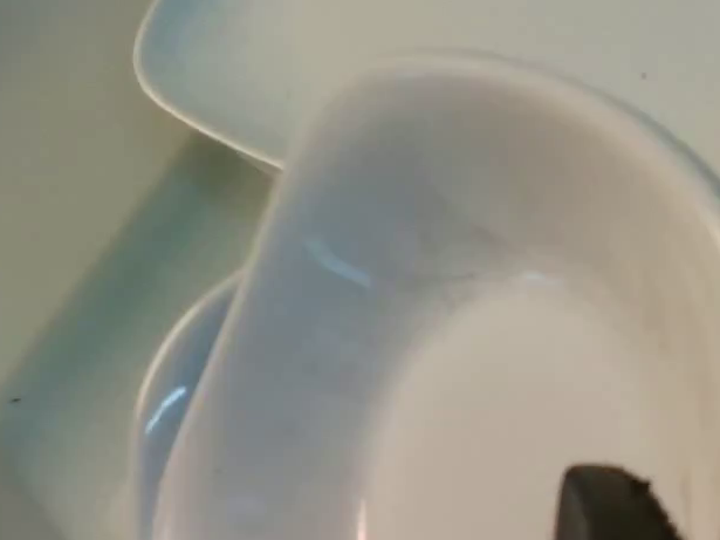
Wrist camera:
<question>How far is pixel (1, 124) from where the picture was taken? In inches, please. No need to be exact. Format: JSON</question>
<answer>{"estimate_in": 15}</answer>
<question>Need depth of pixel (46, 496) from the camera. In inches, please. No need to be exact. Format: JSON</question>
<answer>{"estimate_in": 16}</answer>
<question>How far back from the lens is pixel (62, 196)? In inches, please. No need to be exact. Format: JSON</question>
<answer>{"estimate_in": 16}</answer>
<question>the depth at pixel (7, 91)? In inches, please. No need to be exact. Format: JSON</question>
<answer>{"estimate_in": 15}</answer>
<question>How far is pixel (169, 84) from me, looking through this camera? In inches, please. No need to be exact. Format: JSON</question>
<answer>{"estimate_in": 13}</answer>
